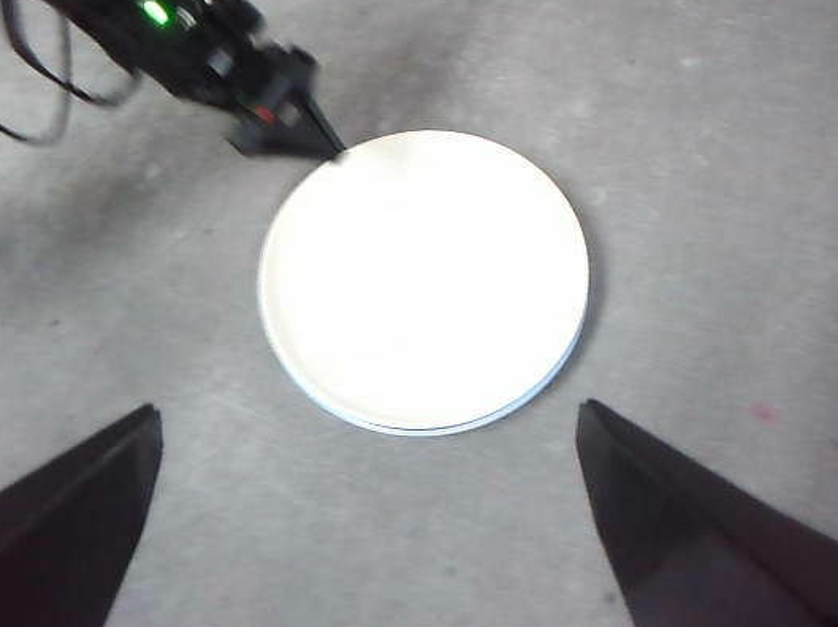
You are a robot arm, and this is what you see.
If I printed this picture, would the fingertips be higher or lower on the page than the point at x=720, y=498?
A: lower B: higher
B
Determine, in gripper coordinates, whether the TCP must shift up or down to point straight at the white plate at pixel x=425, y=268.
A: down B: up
A
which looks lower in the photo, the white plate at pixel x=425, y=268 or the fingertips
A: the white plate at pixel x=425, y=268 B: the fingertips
B
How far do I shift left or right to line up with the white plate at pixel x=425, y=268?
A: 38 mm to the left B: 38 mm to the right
B
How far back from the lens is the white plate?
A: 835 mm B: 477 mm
B
